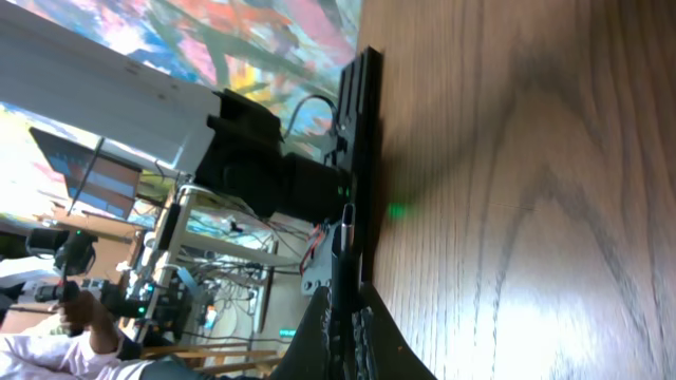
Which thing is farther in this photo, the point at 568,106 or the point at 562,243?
the point at 568,106

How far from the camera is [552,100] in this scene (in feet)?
0.716

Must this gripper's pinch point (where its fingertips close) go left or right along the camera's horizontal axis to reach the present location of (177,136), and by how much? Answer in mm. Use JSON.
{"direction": "left", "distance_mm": 113}

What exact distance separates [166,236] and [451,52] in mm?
1314

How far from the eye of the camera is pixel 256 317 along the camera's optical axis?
2406mm

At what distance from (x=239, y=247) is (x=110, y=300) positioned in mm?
514

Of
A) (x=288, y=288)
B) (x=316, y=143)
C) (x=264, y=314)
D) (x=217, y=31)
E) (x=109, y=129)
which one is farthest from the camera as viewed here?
(x=264, y=314)

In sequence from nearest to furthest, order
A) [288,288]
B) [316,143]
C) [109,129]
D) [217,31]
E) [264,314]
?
[109,129]
[217,31]
[316,143]
[288,288]
[264,314]

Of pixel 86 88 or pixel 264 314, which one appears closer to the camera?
pixel 86 88

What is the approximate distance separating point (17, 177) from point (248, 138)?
2894mm

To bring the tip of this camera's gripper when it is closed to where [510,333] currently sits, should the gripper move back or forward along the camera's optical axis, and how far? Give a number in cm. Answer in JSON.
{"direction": "forward", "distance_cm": 10.1}

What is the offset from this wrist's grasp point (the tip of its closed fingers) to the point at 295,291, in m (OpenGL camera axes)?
(-0.245, -0.607, -2.027)

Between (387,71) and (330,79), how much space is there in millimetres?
681

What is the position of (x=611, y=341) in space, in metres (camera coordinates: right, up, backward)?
(0.128, -0.071, -0.157)

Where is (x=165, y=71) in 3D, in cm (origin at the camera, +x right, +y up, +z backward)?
(-56.3, 38.9, -113.1)

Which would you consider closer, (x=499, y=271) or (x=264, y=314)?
(x=499, y=271)

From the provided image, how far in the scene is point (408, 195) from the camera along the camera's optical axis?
0.308 meters

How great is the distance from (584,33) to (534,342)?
0.191 meters

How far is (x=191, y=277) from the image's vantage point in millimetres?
1350

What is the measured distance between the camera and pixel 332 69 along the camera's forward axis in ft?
3.323

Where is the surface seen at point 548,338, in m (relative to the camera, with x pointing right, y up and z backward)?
(0.112, -0.079, -0.178)

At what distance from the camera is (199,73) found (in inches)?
44.02

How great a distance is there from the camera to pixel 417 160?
0.312 metres

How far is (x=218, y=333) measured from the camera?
3.075m

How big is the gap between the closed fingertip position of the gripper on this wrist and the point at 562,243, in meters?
0.156

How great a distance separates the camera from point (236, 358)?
2.114 m

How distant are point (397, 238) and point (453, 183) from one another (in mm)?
70
